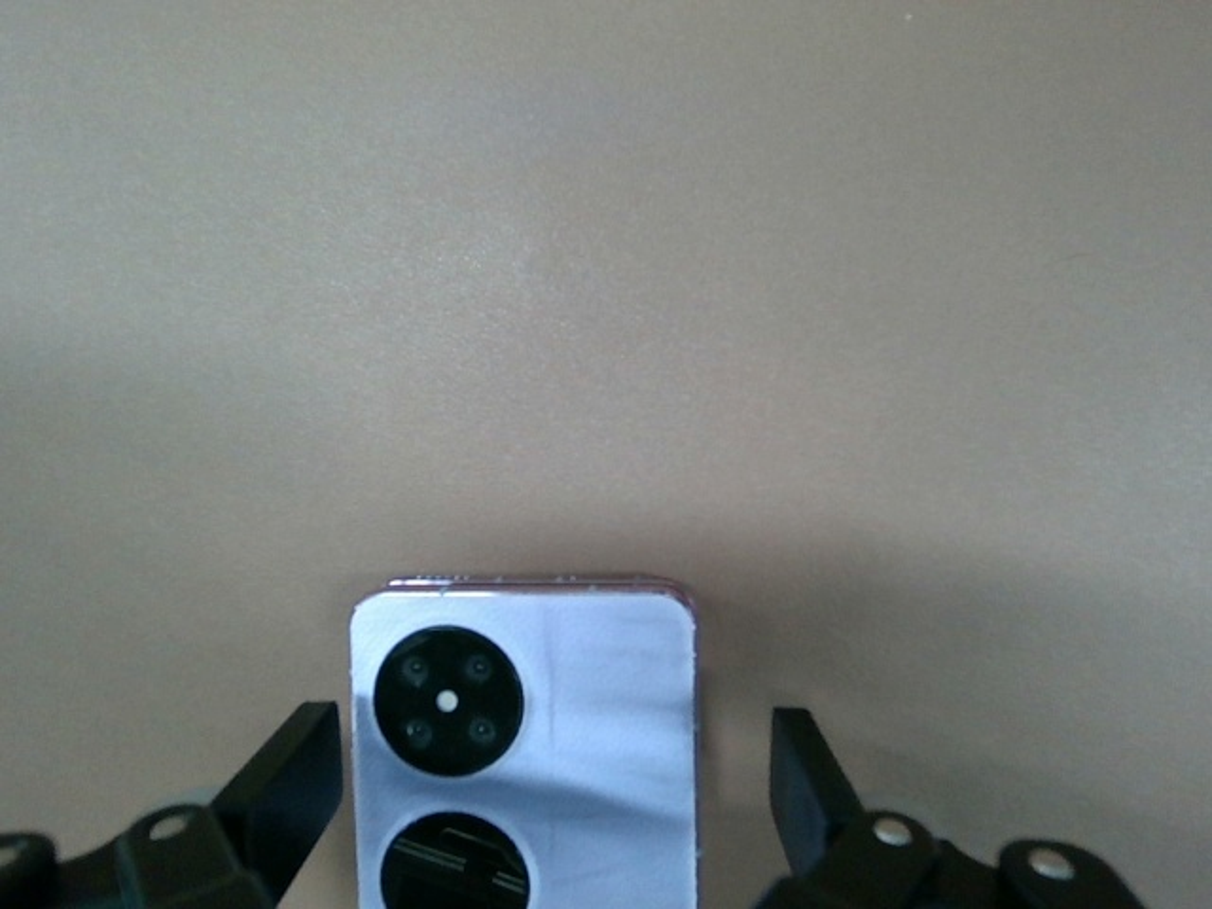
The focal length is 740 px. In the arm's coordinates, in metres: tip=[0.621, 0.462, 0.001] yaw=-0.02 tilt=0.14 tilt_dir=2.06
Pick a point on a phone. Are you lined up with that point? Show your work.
Phone: pixel (527, 730)
Spot straight below the gripper: (562, 724)
Gap right in the image: about -0.007 m
Gap up in the image: about 0.002 m
Image right, in the arm's axes = (cos(yaw), sin(yaw)) = (cos(-0.02), sin(-0.02)) = (1.000, -0.020)
Image up, in the arm's axes = (-sin(yaw), cos(yaw)) = (0.020, 1.000)
Move = gap right * image right + gap up * image up = -0.007 * (1.000, -0.020) + 0.002 * (0.020, 1.000) = (-0.007, 0.002) m
New position = tip + move = (0.621, 0.462) + (-0.007, 0.002) = (0.614, 0.464) m
Length of the move = sqrt((-0.007)^2 + 0.002^2) = 0.007 m
Lined up (within 0.02 m)? 0.007 < 0.02, so yes
